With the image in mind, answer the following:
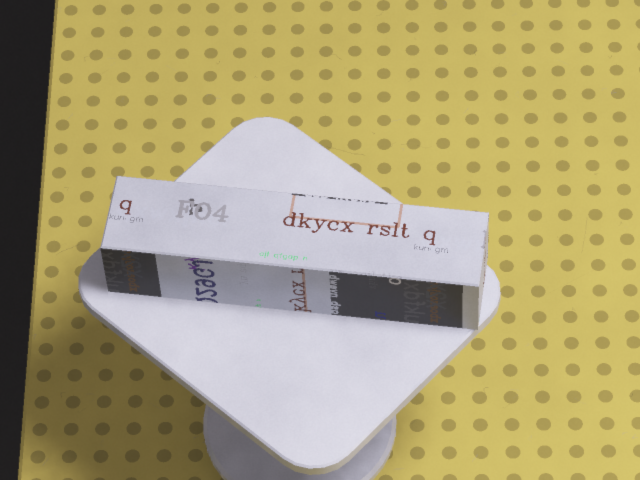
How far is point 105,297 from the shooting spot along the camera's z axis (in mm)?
1328

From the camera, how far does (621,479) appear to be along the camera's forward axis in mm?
1417

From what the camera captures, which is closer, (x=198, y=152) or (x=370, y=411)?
(x=370, y=411)

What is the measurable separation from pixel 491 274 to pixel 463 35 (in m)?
0.284

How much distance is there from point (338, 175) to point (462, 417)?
159 millimetres

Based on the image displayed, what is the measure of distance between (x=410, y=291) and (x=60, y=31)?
1.254ft

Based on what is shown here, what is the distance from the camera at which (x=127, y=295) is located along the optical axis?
132.8 centimetres

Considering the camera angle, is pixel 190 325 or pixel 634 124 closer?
pixel 190 325

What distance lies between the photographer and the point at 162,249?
4.248 feet

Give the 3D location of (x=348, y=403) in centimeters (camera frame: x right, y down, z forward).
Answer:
(1.3, 7.5, 129.0)

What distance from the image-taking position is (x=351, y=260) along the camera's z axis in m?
1.288

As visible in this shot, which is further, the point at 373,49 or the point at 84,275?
the point at 373,49

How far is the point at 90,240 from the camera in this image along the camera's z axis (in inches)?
59.44

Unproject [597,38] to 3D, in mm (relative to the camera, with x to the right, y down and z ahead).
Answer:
(156, -113, 1574)

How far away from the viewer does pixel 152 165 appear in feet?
5.039

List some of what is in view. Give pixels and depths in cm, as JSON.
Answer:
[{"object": "box", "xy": [296, 252], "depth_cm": 129.1}]

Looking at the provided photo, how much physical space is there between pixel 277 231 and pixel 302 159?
79 mm

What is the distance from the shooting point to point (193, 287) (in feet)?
4.312
